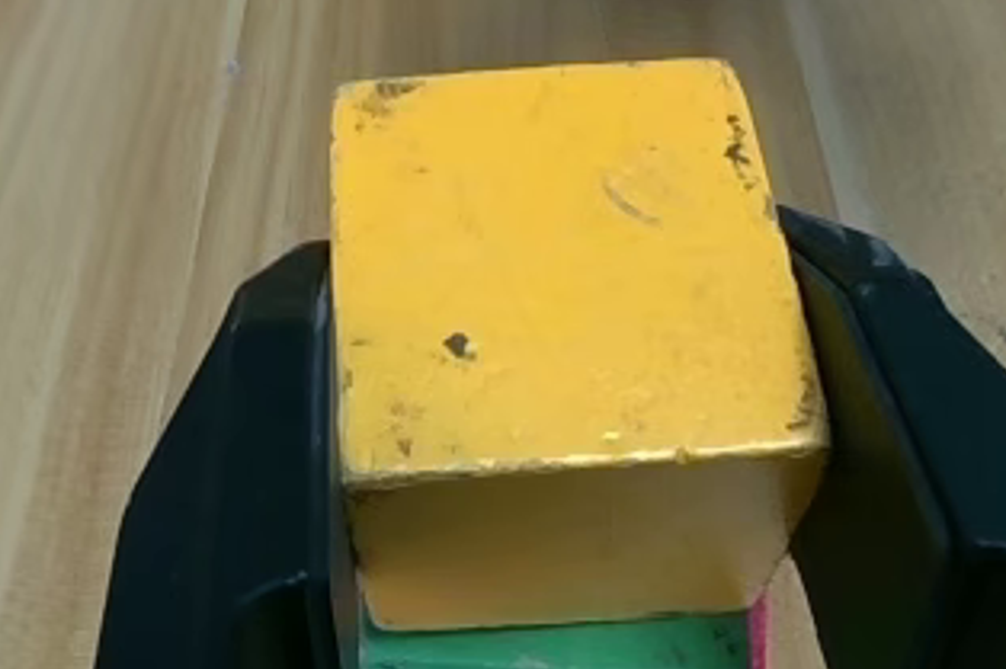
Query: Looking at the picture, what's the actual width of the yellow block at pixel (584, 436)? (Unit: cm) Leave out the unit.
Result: 3.9
